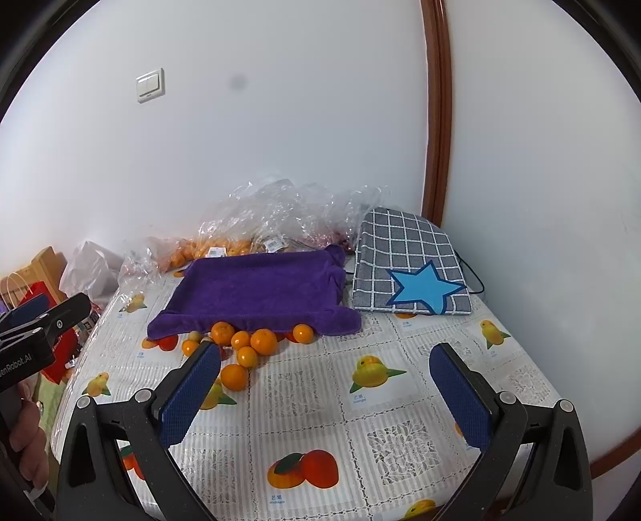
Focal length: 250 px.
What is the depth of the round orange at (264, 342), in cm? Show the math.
Physical size ≈ 4.1 cm
Opposite edges: (264, 328), (264, 355)
Size in pixels = 355 - 328 = 27 px
Depth = focal length · physical size / size in pixels = 250 · 4.1 / 27 = 38.0 cm
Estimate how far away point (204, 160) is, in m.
0.57
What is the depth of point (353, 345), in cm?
38.3
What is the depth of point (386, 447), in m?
0.24
